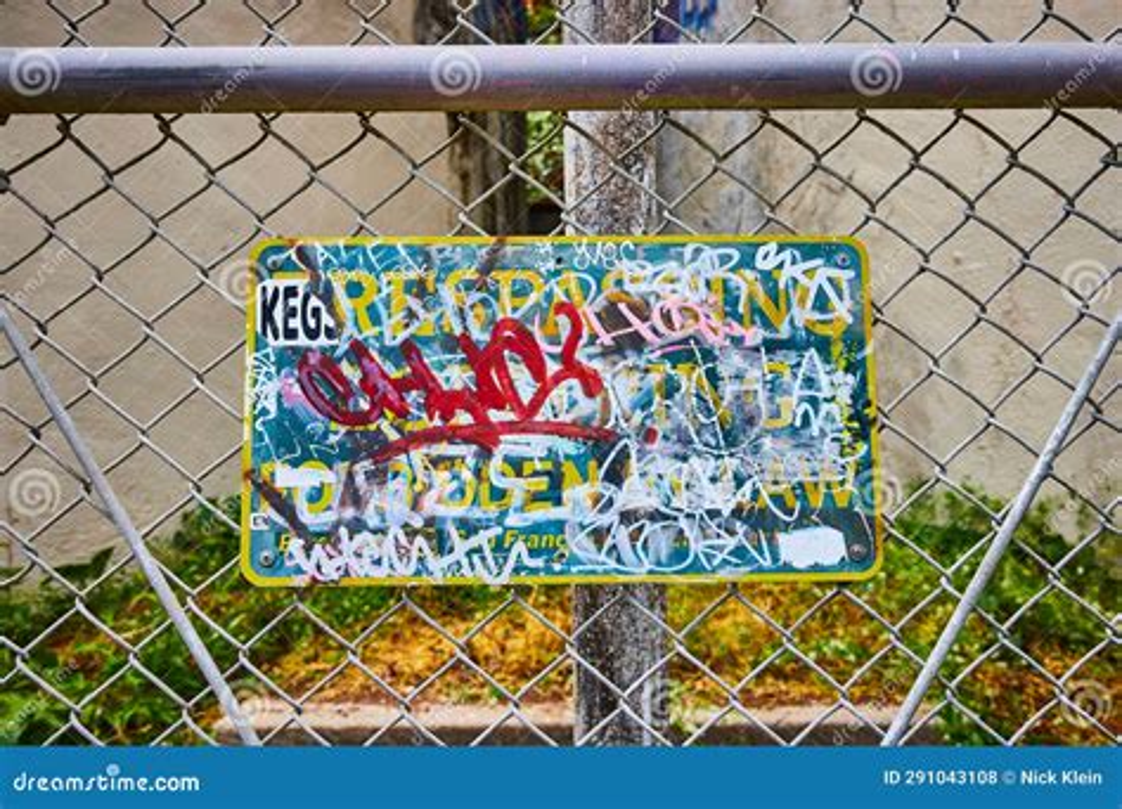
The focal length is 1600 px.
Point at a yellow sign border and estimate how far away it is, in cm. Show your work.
Pixel: (566, 580)
Endpoints: (244, 424), (879, 434)
Apparent span = √((879 - 244)² + (434 - 424)²) = 635 px
Real span ≈ 46.0 cm
Distance from the camera = focal length · real span / apparent span = 1600 · 46.0 / 635 = 115.9 cm
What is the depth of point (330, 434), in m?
1.16
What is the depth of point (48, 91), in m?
1.12
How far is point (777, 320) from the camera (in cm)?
117.1
